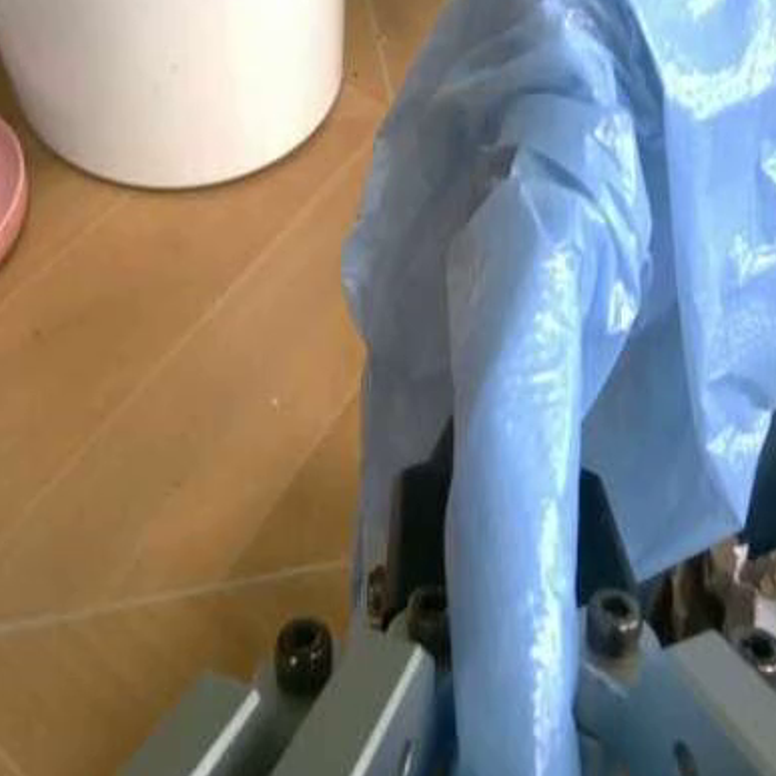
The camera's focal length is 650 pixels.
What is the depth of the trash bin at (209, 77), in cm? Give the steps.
True size ≈ 30.1 cm
Edge pixels: (11, 77), (339, 77)
Apparent size = 339 - 11 = 328 px
Distance = focal length · true size / apparent size = 650 · 30.1 / 328 = 59.6 cm
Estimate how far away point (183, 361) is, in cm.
53.9
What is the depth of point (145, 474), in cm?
49.0
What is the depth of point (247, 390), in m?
0.534
